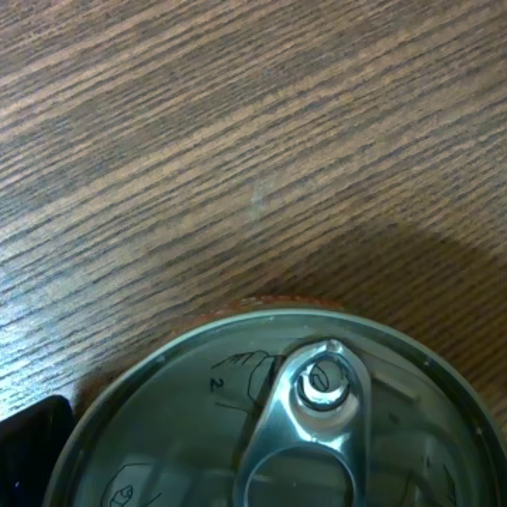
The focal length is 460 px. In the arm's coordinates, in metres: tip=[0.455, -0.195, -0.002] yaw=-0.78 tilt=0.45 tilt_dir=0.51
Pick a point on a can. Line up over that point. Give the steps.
Can: at (293, 407)
Where the gripper would land: (293, 419)
Error right in the picture ≈ -0.002 m
Error up in the picture ≈ 0.009 m
Picture right, in the arm's axes = (cos(yaw), sin(yaw)) = (cos(-0.78), sin(-0.78)) = (0.711, -0.703)
Picture up, in the arm's axes = (-sin(yaw), cos(yaw)) = (0.703, 0.711)
Move = error right × picture right + error up × picture up = -0.002 × (0.711, -0.703) + 0.009 × (0.703, 0.711) = (0.005, 0.008) m
Target = tip + move = (0.455, -0.195) + (0.005, 0.008) = (0.460, -0.187) m
Distance to move = √(0.005² + 0.008²) = 0.009 m
Lined up before the move (within 0.02 m)? 0.009 < 0.02, so yes
